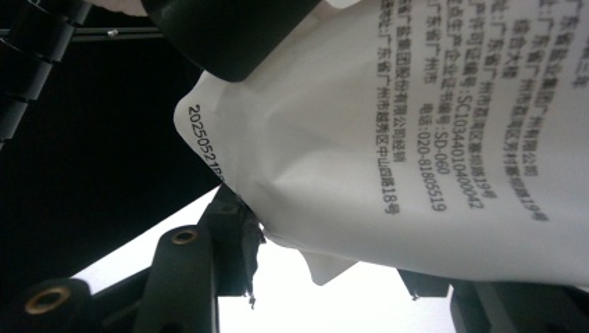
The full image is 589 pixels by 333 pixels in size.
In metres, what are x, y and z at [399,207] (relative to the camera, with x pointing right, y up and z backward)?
(0.021, -0.008, -0.061)

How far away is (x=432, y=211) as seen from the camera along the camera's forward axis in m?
0.059

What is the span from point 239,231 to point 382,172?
0.126ft

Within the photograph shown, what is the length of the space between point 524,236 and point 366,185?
0.029 metres

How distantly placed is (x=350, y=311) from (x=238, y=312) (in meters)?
0.090

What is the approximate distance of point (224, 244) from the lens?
7.8 cm

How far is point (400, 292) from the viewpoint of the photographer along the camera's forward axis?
0.773 feet

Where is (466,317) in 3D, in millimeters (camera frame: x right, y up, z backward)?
(38, -33, -65)

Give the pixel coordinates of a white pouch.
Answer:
[418,139]

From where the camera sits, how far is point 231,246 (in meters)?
0.077

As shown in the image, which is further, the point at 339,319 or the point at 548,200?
the point at 339,319

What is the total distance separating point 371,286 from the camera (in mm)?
244

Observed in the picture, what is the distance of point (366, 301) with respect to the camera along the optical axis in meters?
0.231

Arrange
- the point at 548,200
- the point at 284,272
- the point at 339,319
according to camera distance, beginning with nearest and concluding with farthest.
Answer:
the point at 548,200 < the point at 339,319 < the point at 284,272

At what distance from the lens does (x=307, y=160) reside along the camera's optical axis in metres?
0.070

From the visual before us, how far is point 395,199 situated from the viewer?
62mm

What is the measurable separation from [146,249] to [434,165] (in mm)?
385

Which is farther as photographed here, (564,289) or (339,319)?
(339,319)
